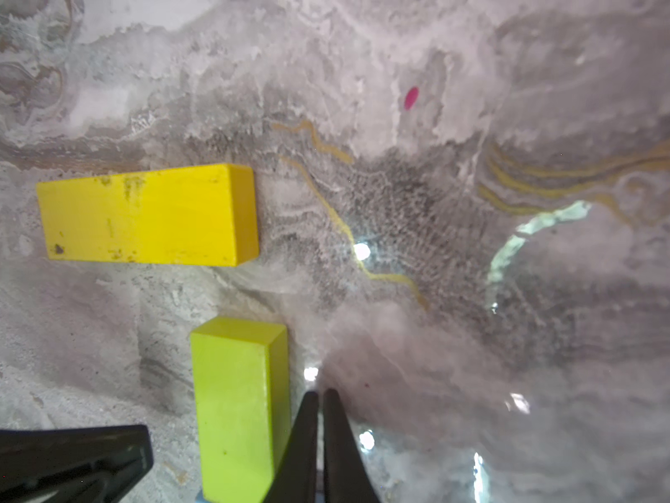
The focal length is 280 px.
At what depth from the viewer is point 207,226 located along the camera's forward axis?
0.273 ft

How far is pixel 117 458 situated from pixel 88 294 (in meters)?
0.07

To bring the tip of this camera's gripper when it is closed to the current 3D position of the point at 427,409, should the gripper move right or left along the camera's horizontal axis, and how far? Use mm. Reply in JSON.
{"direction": "right", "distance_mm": 34}

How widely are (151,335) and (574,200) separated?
0.15m

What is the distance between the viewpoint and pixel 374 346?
9.1cm

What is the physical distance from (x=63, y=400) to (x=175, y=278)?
0.11m

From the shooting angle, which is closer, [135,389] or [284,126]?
[284,126]

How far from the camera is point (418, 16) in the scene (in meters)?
0.07

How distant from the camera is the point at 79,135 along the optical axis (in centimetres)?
11.0

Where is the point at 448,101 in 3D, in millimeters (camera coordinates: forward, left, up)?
(75, -29, 37)

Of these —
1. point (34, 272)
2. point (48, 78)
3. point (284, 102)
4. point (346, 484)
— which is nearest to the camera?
point (346, 484)

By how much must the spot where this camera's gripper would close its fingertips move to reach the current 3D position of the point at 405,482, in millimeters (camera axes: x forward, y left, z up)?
(0, -28, -22)

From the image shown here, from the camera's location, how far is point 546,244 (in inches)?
2.95

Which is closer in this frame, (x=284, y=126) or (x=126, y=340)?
(x=284, y=126)

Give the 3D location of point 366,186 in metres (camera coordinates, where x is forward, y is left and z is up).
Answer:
(0.084, -0.009, 0.018)

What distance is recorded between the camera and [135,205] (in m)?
0.09

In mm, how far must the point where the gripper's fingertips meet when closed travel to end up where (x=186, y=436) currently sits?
69

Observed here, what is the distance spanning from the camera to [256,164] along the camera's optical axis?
9.2cm

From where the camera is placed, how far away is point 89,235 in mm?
97

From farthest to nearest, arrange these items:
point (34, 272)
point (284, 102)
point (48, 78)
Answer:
point (34, 272), point (48, 78), point (284, 102)

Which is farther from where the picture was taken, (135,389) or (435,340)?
(135,389)

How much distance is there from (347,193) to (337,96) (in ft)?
0.09

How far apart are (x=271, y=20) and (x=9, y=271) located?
0.18 metres

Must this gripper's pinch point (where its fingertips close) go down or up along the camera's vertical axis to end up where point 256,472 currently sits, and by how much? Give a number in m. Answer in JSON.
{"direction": "down", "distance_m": 0.019}

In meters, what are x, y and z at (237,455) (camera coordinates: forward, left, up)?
(0.094, 0.033, -0.064)

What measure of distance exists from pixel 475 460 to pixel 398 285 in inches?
2.15

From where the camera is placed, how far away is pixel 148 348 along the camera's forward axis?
118 mm
